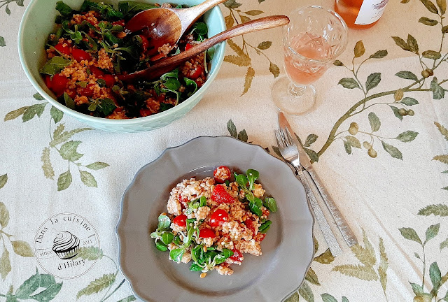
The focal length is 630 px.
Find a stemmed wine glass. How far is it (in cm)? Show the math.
Pixel: (307, 56)
Opposite edges: (286, 112), (325, 8)
Size in pixels = √((325 − 286)² + (112 − 8)²) = 111 px
Actual size ≈ 15.7 cm
Distance from the camera = focal length × actual size / size in pixels = 630 × 15.7 / 111 = 89.1 cm
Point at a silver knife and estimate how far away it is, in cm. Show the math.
Pixel: (320, 187)
Opposite edges: (278, 112), (353, 244)
Size in pixels = √((353 − 278)² + (244 − 112)²) = 152 px
Actual size ≈ 20.7 cm
Distance from the camera = focal length × actual size / size in pixels = 630 × 20.7 / 152 = 85.8 cm
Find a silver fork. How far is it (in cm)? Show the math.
Pixel: (295, 161)
Opposite edges: (279, 130), (338, 254)
Size in pixels = √((338 − 279)² + (254 − 130)²) = 137 px
Actual size ≈ 19.2 cm
Distance from the camera = focal length × actual size / size in pixels = 630 × 19.2 / 137 = 88.3 cm
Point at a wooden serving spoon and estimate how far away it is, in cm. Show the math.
Pixel: (204, 46)
Opposite edges: (122, 80), (284, 15)
Size in pixels = √((284 − 122)² + (80 − 15)²) = 175 px
Actual size ≈ 22.7 cm
Distance from the camera = focal length × actual size / size in pixels = 630 × 22.7 / 175 = 81.7 cm
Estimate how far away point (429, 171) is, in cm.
89.0
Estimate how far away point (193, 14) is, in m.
0.832
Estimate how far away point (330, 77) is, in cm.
94.0
